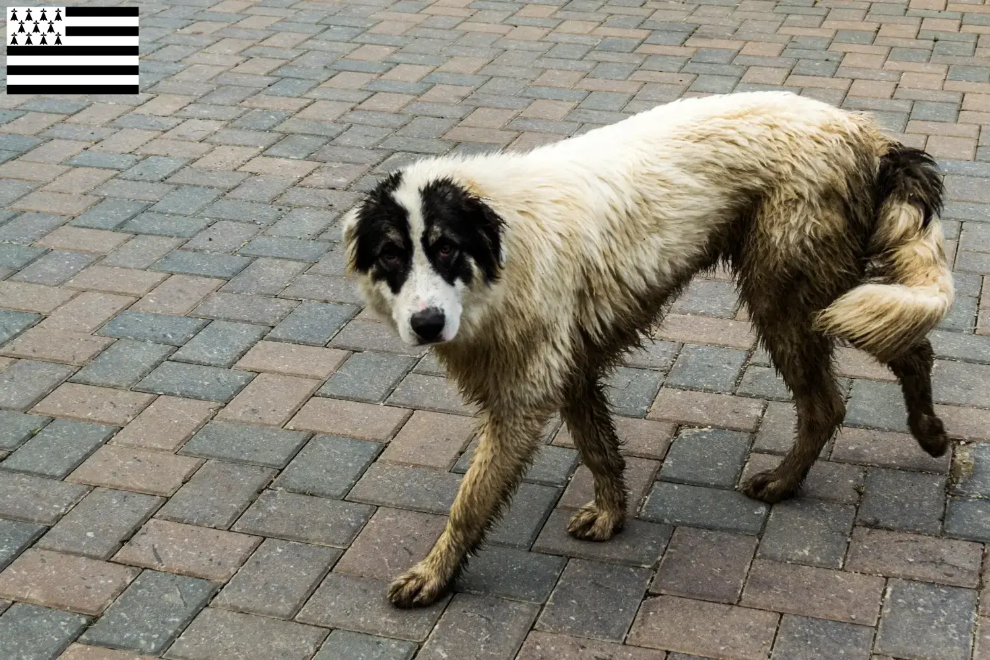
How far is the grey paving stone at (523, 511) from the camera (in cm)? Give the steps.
Opposite edges: (487, 542), (559, 488)
True size ≈ 31.5 cm
Apparent size = √((559 − 487)² + (542 − 488)²) = 90 px
Focal length ≈ 1210 px
Depth = focal length × true size / apparent size = 1210 × 31.5 / 90 = 423.5 cm
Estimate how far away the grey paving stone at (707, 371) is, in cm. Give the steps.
Opposite edges: (673, 365), (739, 372)
True size ≈ 28.1 cm
Apparent size = √((739 − 673)² + (372 − 365)²) = 66 px
Depth = focal length × true size / apparent size = 1210 × 28.1 / 66 = 515.2 cm
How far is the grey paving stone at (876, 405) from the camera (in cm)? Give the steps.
Opposite edges: (845, 420), (906, 420)
True size ≈ 24.3 cm
Apparent size = 906 − 845 = 61 px
Depth = focal length × true size / apparent size = 1210 × 24.3 / 61 = 482.0 cm
